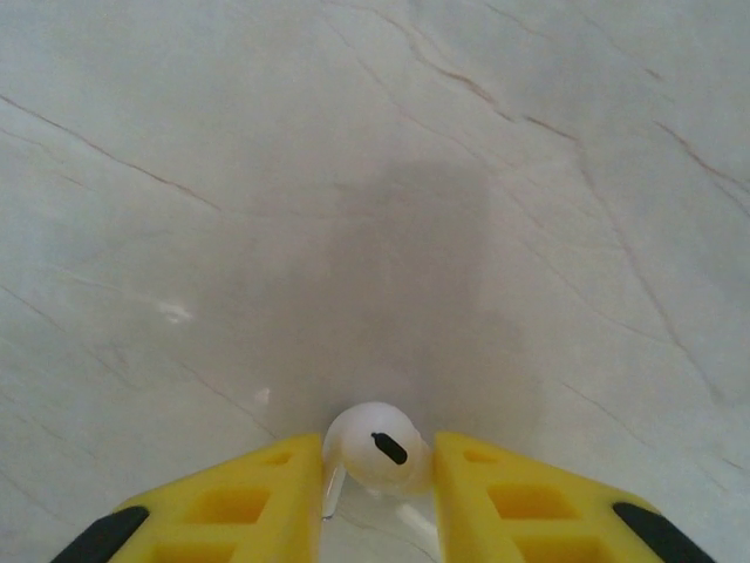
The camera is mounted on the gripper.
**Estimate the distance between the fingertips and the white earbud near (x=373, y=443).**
Approx. 0.7 cm.

